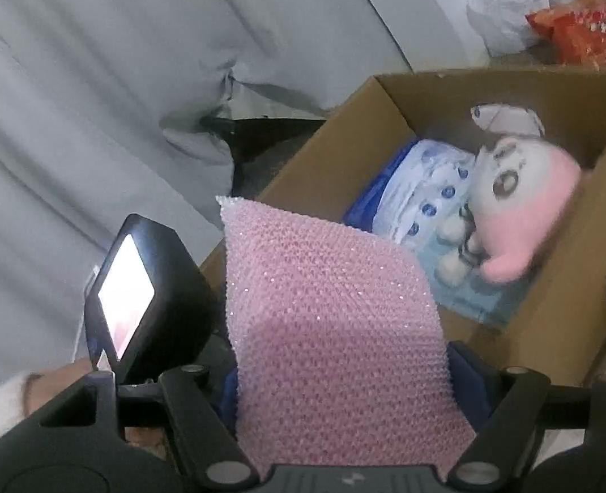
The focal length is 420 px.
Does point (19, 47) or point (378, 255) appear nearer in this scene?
point (378, 255)

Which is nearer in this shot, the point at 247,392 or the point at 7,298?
the point at 247,392

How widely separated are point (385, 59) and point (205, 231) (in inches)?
35.24

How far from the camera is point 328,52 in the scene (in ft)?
4.349

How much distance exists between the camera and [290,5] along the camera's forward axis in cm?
121.6

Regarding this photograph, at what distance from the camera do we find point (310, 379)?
0.106m

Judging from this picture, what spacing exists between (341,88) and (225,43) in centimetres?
43.1

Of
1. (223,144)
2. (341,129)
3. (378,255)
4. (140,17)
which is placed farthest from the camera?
(223,144)

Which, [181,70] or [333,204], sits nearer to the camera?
[333,204]

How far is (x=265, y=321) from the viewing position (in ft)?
0.355

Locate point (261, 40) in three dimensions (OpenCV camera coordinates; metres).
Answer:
(-0.151, -0.688, 1.301)

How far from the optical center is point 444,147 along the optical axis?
0.454 metres

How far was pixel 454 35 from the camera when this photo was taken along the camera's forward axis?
1195 mm

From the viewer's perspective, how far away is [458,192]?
42.3 centimetres

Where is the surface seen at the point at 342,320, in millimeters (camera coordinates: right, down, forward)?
(11, 20, 113)

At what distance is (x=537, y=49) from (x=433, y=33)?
35.5 centimetres

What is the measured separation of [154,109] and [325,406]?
1.275 meters

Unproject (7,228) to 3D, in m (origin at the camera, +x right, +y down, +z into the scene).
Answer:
(-0.640, -0.037, 0.740)

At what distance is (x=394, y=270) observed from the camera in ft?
0.416

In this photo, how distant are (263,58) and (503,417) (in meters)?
1.463

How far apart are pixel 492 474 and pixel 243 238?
9.0 centimetres

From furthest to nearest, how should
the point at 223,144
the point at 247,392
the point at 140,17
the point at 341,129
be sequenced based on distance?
the point at 223,144 → the point at 140,17 → the point at 341,129 → the point at 247,392

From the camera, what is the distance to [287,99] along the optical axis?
4.730ft
